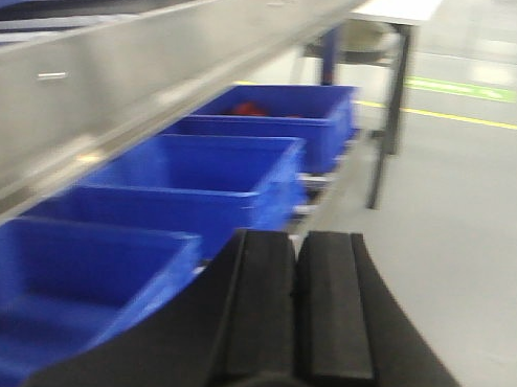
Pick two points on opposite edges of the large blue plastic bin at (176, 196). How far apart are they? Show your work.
Actual size ~ 52.1 cm
Edges: (75, 194), (304, 199)
Apparent size = sqrt((304 - 75)**2 + (199 - 194)**2) = 229 px
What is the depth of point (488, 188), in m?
2.149
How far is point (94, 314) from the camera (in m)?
0.990
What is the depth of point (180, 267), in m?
0.832
